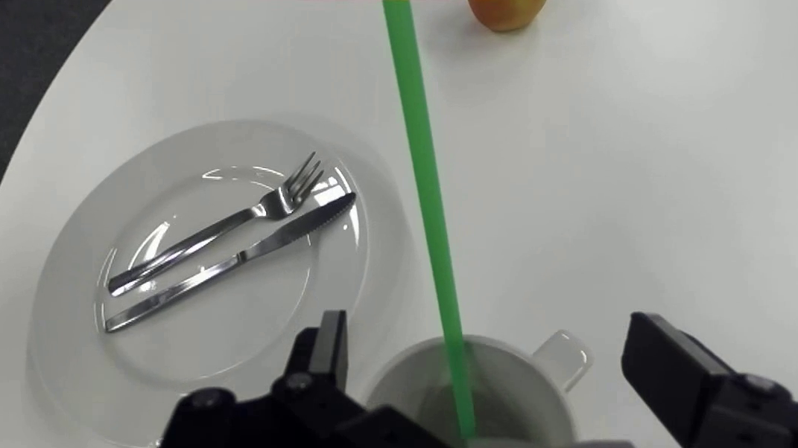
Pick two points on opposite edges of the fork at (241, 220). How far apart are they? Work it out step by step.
Real span ≈ 16.4 cm
Edge pixels: (134, 287), (322, 170)
Span in the image = sqrt((322 - 134)^2 + (287 - 170)^2) = 221 px
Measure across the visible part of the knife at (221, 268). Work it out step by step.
Real span ≈ 20.0 cm
Edge pixels: (105, 328), (355, 199)
Span in the image = sqrt((355 - 105)^2 + (328 - 199)^2) = 281 px
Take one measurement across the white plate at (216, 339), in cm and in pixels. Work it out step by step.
Real span ≈ 24.9 cm
Edge pixels: (59, 405), (329, 149)
Span in the image = sqrt((329 - 59)^2 + (405 - 149)^2) = 372 px
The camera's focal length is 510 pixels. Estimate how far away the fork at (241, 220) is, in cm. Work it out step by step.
Depth = focal length * real span / span in the image = 510 * 16.4 / 221 = 37.8 cm
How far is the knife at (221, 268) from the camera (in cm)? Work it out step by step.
Depth = focal length * real span / span in the image = 510 * 20.0 / 281 = 36.3 cm
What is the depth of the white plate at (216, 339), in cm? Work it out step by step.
Depth = focal length * real span / span in the image = 510 * 24.9 / 372 = 34.1 cm
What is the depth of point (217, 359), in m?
0.338
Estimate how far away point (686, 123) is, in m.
0.347
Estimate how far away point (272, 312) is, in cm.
34.3
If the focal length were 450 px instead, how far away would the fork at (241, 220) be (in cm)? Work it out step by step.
Depth = focal length * real span / span in the image = 450 * 16.4 / 221 = 33.4 cm
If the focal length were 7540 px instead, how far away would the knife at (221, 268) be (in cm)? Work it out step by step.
Depth = focal length * real span / span in the image = 7540 * 20.0 / 281 = 536.7 cm
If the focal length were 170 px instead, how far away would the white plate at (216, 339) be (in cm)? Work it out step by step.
Depth = focal length * real span / span in the image = 170 * 24.9 / 372 = 11.4 cm
